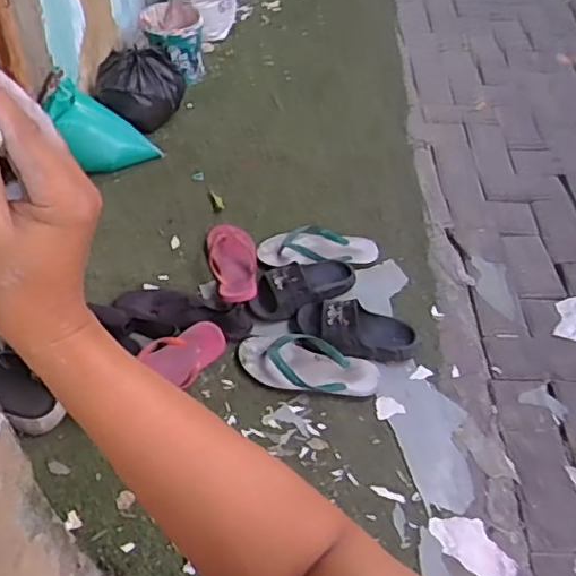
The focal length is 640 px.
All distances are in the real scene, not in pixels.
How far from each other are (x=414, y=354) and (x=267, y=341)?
0.276 meters

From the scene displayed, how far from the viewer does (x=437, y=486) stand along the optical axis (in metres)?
1.058

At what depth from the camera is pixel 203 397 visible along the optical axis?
44.03 inches

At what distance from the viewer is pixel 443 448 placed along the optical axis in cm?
110.8

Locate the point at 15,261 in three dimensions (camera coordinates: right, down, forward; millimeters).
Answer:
(-142, -14, 339)

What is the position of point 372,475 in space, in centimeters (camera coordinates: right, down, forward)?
(14.1, 31.1, 106.2)

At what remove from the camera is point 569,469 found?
1.139 m

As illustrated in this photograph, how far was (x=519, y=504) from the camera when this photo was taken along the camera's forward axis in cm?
108.3

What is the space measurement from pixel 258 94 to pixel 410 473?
1161 millimetres

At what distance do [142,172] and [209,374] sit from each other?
603 millimetres

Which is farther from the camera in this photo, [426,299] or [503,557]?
[426,299]

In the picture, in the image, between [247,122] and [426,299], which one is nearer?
[426,299]

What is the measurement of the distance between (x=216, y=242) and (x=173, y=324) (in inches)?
9.11

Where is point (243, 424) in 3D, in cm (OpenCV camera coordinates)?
(-7.4, 23.1, 108.7)

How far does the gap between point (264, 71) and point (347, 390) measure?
1.140m

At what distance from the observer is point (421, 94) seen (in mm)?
1952

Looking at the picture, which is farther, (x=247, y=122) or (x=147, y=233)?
(x=247, y=122)

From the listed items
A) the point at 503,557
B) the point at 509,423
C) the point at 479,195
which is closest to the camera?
the point at 503,557

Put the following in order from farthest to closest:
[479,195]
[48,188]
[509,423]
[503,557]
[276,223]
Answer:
[479,195], [276,223], [509,423], [503,557], [48,188]

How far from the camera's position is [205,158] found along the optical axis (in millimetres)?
1559

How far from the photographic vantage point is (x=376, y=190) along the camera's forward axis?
1.547 metres

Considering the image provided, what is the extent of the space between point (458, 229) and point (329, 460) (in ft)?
2.291

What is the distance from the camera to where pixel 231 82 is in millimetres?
1845
